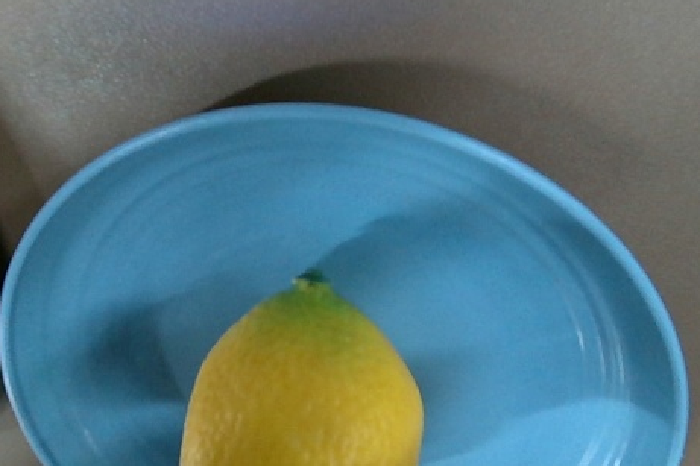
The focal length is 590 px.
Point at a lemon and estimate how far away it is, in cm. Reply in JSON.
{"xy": [301, 436], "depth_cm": 12.8}
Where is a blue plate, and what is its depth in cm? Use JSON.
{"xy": [532, 330], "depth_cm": 17.5}
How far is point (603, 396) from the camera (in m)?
0.177
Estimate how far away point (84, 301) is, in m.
0.194
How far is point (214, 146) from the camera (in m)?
0.158
